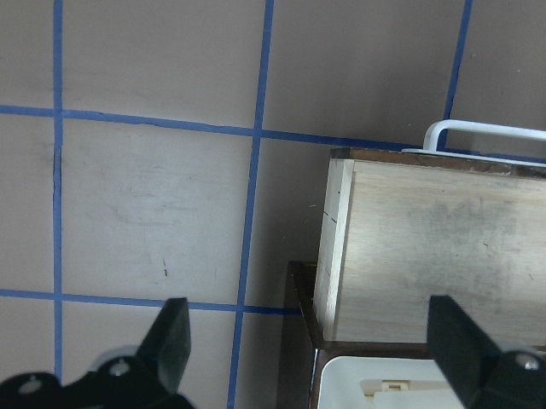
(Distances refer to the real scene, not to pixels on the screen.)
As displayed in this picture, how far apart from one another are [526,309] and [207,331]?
387mm

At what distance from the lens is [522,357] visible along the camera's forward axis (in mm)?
98

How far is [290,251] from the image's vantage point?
1.736 feet

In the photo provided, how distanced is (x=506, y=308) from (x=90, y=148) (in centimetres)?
50.9

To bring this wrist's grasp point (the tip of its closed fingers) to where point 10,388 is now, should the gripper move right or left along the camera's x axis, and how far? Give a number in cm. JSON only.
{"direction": "left", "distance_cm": 7.3}

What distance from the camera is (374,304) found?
414 millimetres

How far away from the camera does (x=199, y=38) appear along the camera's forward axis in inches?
18.48

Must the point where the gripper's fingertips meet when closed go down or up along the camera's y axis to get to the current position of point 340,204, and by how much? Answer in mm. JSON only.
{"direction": "up", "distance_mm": 37}

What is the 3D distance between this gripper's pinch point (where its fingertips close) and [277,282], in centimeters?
38.4

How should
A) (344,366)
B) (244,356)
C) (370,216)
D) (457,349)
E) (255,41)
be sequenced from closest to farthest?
1. (457,349)
2. (344,366)
3. (370,216)
4. (255,41)
5. (244,356)

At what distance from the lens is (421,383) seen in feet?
1.002

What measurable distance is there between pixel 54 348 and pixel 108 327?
0.260ft

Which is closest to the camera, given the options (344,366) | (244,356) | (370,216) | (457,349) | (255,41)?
(457,349)

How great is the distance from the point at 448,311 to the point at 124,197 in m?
0.450

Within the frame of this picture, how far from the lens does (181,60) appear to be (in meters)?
0.473

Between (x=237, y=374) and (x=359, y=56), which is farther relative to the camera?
(x=237, y=374)

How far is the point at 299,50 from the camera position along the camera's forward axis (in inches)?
18.88

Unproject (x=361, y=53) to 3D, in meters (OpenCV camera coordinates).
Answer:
(0.099, -0.183, 0.486)

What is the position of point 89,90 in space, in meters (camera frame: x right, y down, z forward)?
(-0.226, -0.134, 0.472)

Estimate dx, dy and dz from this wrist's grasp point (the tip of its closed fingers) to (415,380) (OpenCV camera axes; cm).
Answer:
(9.4, 9.9, 14.9)

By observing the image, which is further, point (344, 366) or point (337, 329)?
point (337, 329)

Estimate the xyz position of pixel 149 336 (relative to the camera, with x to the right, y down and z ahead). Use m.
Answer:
(-0.038, 0.039, 0.117)

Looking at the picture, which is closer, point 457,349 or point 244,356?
point 457,349

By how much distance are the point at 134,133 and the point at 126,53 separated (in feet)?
0.305

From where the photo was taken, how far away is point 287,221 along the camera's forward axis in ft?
1.708

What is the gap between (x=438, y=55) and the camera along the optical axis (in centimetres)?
49.3

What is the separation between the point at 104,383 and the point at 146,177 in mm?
430
